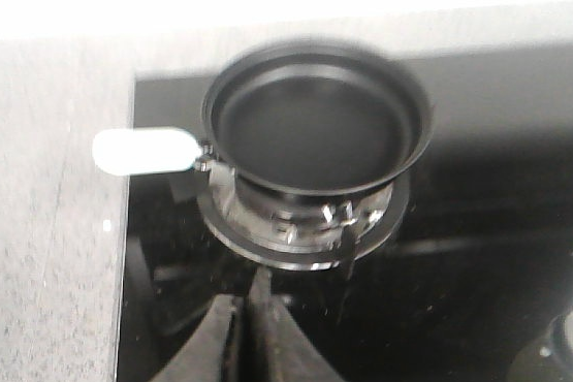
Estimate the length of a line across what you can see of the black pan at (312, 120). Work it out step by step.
Physical size ~ 16.5 cm
Edge pixels: (203, 119), (431, 119)
Size in pixels = 431 - 203 = 228 px
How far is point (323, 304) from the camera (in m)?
0.369
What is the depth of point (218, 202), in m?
0.417
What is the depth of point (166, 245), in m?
0.408
